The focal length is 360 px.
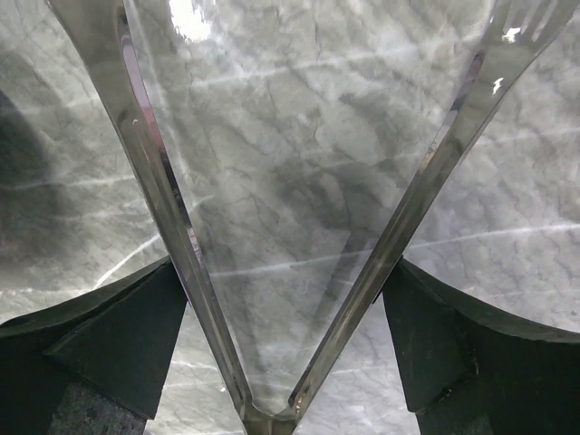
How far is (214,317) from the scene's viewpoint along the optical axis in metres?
0.166

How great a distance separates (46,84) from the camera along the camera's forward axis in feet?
0.393

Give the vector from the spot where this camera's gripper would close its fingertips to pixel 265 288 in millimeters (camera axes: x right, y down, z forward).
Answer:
(-9, 15, 12)

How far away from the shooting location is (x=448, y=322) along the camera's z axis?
8.3cm

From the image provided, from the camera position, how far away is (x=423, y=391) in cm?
9.9

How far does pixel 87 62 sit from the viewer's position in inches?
4.55

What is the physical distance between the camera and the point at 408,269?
119 mm

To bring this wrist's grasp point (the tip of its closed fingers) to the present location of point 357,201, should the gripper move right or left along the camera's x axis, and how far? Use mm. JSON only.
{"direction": "right", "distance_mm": 29}

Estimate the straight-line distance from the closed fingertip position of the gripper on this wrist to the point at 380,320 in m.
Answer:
0.057

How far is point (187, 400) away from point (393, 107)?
19.7 cm

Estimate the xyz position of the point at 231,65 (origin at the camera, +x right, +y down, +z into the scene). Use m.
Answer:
(-0.021, -0.048, 0.114)

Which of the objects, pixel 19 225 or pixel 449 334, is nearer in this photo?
pixel 449 334

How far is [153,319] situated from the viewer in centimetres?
11.3

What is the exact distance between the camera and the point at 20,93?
0.122 metres

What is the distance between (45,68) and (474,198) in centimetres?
15.7

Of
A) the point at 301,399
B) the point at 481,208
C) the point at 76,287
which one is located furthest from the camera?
the point at 301,399

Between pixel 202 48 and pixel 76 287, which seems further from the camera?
pixel 76 287

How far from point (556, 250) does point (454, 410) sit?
99mm

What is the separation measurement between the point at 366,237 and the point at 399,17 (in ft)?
0.258

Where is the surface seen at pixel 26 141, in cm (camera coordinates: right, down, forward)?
(-10.0, -2.7, 13.1)

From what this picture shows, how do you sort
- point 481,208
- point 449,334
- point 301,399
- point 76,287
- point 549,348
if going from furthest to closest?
point 301,399
point 76,287
point 481,208
point 449,334
point 549,348

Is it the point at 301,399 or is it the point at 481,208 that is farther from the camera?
the point at 301,399

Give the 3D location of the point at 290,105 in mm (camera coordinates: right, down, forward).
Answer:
(-2, -37, 120)

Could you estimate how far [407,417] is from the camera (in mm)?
207

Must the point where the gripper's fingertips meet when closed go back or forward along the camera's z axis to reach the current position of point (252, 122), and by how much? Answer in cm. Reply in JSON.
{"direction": "back", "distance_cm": 2.6}

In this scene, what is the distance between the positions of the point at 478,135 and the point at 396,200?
0.036 m
